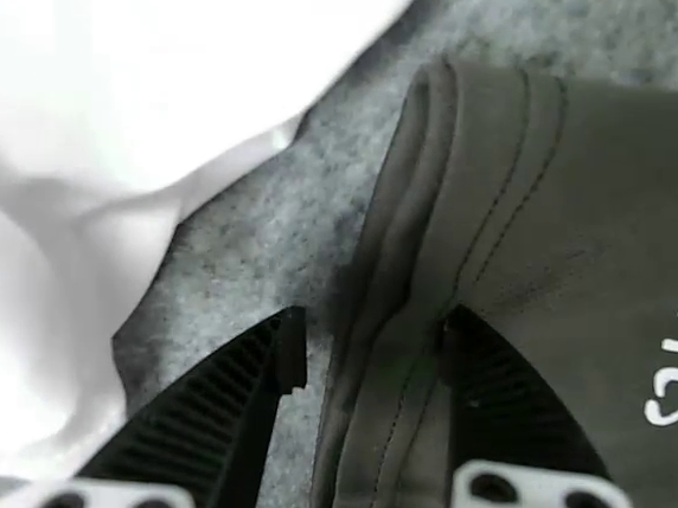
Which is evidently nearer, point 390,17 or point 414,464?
point 390,17

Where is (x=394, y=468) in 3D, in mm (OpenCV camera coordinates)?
(13, 53, 135)

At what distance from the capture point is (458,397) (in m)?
0.095

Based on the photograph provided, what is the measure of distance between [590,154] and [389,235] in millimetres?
41

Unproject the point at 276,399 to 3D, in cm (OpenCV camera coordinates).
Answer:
(-1.3, 3.1, 11.6)

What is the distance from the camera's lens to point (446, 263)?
114mm

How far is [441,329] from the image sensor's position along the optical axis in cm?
12.0

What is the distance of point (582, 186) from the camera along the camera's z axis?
0.351 feet

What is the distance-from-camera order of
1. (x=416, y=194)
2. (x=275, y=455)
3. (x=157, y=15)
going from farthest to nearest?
(x=275, y=455), (x=416, y=194), (x=157, y=15)

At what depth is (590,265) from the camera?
11.5 cm

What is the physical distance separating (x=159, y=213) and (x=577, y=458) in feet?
0.272

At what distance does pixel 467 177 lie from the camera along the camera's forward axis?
106 mm

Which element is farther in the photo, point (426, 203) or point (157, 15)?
point (426, 203)

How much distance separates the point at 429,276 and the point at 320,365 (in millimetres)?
35

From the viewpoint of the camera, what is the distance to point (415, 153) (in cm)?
10.5

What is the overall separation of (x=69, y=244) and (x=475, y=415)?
78 mm

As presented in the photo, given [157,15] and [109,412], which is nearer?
[157,15]

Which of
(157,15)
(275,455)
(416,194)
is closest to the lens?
(157,15)

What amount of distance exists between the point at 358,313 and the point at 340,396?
2.2 centimetres

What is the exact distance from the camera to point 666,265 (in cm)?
11.4

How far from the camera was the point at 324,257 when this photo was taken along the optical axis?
0.119 meters

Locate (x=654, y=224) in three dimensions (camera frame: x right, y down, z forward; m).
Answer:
(0.063, -0.006, 0.110)
